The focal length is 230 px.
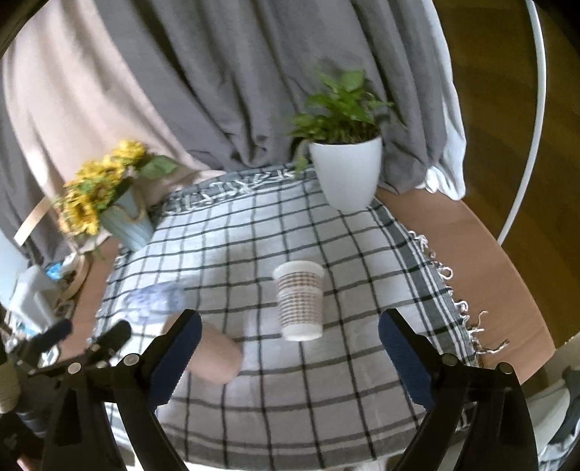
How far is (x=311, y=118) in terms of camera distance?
36.5cm

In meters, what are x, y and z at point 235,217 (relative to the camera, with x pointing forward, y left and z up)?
(0.530, 0.127, 0.042)

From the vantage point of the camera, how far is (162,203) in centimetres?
60.8

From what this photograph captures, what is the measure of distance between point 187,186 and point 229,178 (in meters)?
0.135

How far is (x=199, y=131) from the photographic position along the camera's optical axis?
48.8 cm

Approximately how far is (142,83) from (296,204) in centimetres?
50.8

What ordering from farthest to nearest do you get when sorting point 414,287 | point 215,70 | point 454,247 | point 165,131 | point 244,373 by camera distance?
1. point 165,131
2. point 215,70
3. point 454,247
4. point 414,287
5. point 244,373

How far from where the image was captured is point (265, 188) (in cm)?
58.4

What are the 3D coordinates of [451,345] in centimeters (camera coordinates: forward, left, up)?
(22.9, -21.8, -14.4)

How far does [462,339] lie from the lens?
0.744 feet

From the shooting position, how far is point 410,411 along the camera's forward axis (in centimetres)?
18.6

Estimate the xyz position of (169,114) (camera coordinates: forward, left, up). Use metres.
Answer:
(0.459, 0.297, 0.304)

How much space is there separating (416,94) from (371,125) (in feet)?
0.379

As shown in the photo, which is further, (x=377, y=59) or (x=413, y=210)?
(x=413, y=210)

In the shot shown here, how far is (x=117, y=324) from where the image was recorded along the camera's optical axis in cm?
13.5

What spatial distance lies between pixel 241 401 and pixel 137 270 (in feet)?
1.347

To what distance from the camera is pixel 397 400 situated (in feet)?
0.663

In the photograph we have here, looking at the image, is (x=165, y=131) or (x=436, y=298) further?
(x=165, y=131)

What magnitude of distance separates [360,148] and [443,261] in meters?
0.240

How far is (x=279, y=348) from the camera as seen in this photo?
11.44 inches

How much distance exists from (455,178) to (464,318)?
325 mm

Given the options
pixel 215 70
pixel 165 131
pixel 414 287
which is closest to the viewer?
pixel 414 287

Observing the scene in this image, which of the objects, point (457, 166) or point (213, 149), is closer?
point (457, 166)
